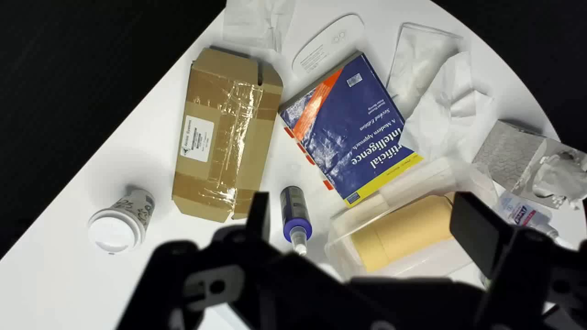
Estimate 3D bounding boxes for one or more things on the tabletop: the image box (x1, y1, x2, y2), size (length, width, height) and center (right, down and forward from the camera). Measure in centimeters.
- white paper coffee cup: [88, 189, 155, 254], [8.1, 7.7, 12.8], [-30.4, 8.9, 62.1] cm

